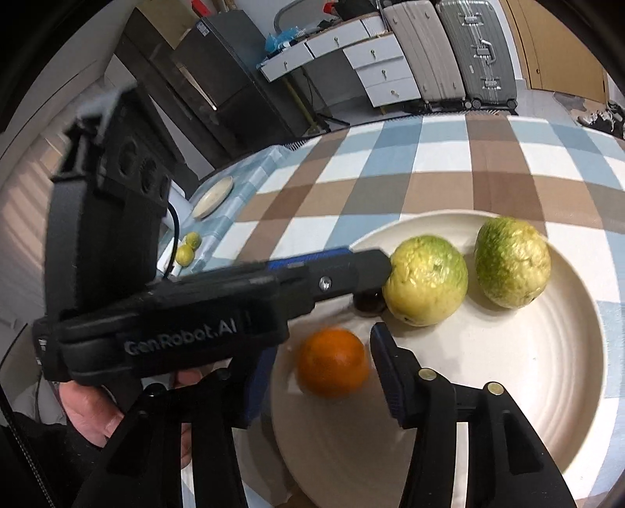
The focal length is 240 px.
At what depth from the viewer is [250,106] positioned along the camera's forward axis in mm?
1847

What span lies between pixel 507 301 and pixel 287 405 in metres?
0.143

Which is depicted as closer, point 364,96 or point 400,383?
point 400,383

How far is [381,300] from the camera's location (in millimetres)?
148

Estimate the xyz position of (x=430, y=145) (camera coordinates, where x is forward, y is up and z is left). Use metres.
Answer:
(0.245, 0.152, -0.132)

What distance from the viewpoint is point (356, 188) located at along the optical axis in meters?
0.260

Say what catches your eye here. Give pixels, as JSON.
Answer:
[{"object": "white plate", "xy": [547, 391]}]

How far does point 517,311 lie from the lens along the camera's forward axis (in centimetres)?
10.8

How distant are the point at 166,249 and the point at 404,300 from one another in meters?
0.823

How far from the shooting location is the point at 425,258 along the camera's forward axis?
0.371ft

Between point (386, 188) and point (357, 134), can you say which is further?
point (357, 134)

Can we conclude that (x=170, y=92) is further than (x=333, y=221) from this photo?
Yes

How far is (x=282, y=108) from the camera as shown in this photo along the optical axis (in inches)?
73.15

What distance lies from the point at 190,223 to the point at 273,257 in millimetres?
749

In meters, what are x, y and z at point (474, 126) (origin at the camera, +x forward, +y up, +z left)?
(0.227, 0.188, -0.199)

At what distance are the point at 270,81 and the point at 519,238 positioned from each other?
2.272 meters

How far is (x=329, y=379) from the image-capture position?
4.64 inches

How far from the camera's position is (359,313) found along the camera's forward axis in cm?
15.9
